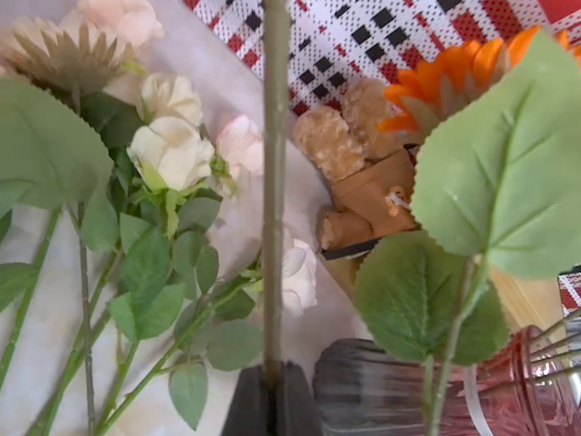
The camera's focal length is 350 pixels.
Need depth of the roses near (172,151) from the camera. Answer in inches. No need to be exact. 11 inches
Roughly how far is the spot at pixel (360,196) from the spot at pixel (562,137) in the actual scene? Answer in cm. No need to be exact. 32 centimeters
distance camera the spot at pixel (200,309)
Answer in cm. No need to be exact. 34 centimeters
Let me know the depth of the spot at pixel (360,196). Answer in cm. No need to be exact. 46 centimeters
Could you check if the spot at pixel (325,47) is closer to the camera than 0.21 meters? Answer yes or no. no
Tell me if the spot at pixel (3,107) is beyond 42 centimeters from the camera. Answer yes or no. no
